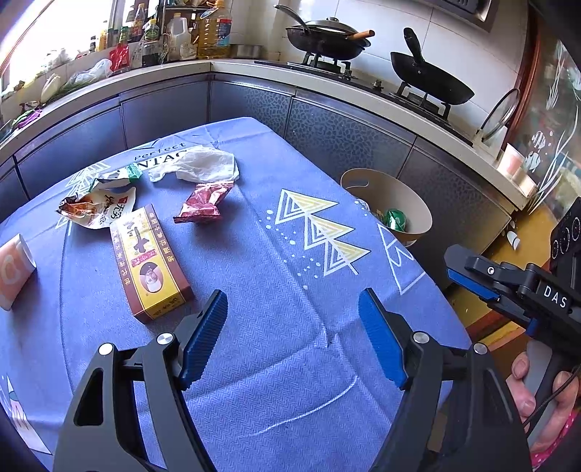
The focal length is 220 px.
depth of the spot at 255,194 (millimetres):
289
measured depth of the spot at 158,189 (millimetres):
264
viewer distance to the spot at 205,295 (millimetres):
190
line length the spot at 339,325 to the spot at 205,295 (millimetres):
128
